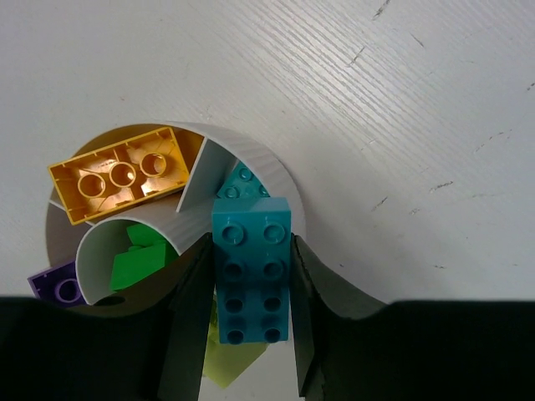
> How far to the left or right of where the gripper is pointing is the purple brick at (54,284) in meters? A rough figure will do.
Left 0.11 m
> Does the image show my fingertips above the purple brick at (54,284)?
Yes
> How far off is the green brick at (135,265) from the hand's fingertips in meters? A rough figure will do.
0.06 m
